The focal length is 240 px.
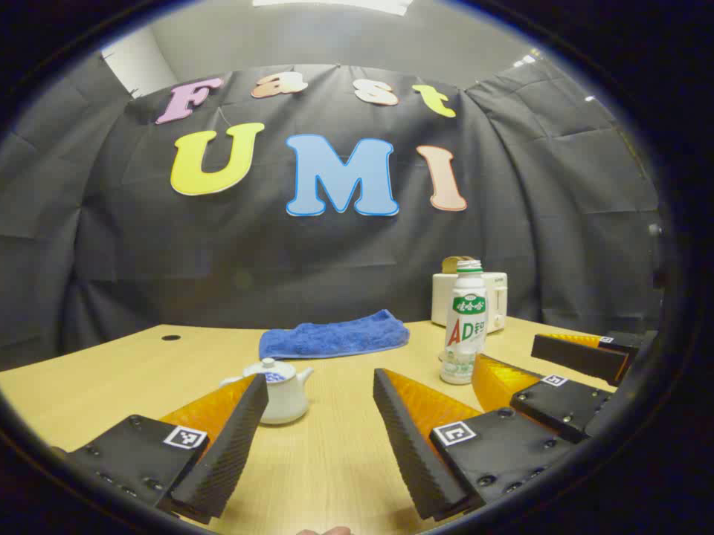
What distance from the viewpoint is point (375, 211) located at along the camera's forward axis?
75.5 cm

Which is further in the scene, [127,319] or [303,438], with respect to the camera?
[127,319]

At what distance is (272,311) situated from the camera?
2.300ft

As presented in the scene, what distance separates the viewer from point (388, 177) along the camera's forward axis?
0.763 m

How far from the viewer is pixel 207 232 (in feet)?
2.129

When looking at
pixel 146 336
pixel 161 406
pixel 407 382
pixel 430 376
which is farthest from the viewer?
pixel 146 336

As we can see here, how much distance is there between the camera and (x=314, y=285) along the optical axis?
28.49 inches

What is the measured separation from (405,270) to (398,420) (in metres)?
0.709

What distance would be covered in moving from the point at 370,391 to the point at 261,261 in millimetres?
540

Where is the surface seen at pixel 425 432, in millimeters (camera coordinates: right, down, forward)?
(30, 72, 70)

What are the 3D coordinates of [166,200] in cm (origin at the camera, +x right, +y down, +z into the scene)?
(-64.8, -27.8, 60.6)

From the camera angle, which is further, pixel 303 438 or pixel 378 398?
pixel 303 438

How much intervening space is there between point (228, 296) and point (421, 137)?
3.180ft

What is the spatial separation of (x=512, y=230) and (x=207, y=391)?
1080 mm

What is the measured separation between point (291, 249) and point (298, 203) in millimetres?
166

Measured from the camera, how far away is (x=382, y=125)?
760 millimetres

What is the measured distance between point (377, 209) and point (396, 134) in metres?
0.368

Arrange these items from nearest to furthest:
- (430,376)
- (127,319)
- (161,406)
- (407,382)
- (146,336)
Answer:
(407,382), (161,406), (430,376), (146,336), (127,319)

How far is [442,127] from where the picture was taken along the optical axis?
2.675 ft

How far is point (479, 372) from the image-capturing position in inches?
4.75

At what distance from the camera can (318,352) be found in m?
0.460

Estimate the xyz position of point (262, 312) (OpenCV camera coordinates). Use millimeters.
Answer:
(-293, 160, 695)

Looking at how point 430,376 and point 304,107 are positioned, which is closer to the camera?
point 430,376
